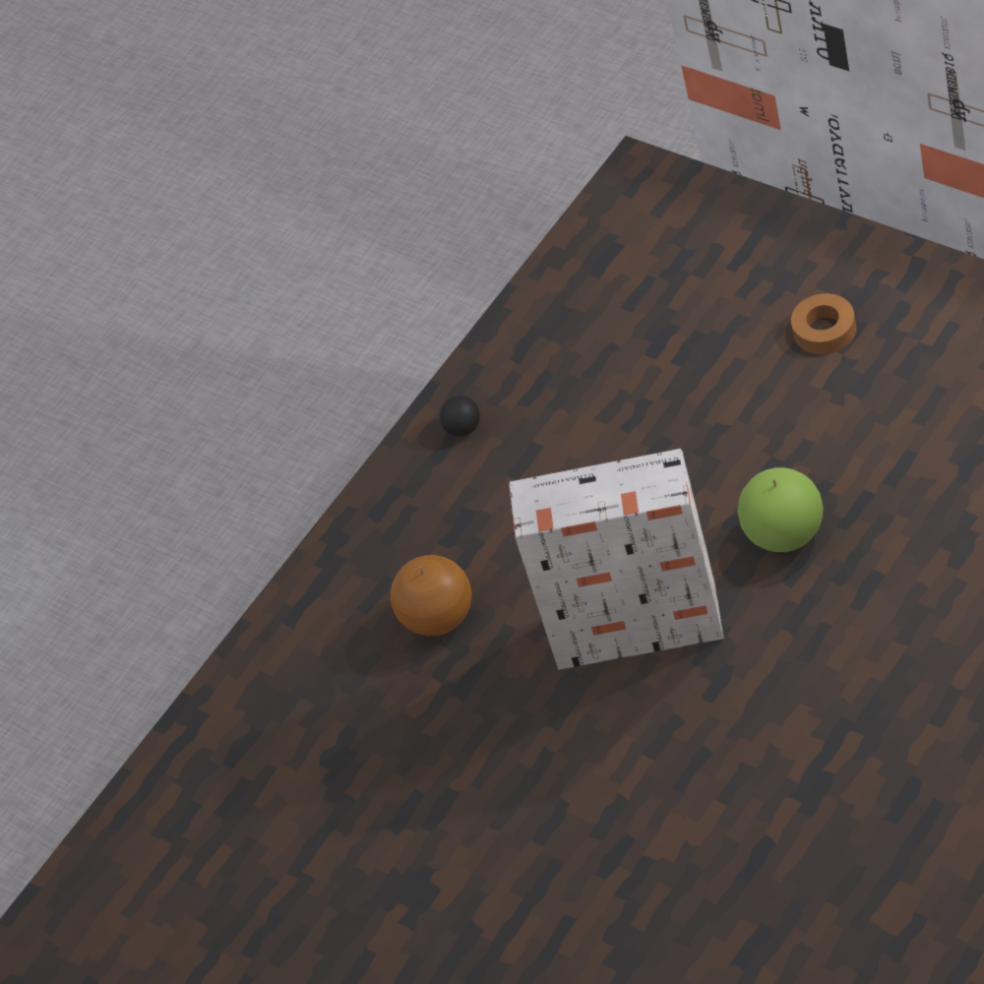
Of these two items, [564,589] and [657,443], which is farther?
[657,443]

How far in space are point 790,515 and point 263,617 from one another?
20.30 inches

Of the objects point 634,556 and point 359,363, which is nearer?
point 634,556

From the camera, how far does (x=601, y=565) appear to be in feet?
8.769

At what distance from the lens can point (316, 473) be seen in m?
3.891

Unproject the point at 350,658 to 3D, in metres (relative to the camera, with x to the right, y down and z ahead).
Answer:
(-0.132, 0.156, 2.846)

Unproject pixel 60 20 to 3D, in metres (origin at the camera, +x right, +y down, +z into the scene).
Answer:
(-0.643, -0.703, 4.533)

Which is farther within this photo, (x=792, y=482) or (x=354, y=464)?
(x=354, y=464)

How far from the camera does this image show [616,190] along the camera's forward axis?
10.321ft

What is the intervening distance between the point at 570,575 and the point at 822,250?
1.782 feet

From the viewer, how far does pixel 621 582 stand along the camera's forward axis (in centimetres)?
269.4

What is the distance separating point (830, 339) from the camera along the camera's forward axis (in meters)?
2.940

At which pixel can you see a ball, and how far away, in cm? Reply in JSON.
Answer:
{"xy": [460, 415], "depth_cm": 295.5}

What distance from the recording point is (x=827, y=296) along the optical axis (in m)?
2.975

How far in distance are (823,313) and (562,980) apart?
754mm

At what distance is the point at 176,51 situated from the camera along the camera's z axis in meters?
4.438

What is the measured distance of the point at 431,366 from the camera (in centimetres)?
396.3

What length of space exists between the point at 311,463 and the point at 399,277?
32.1 cm
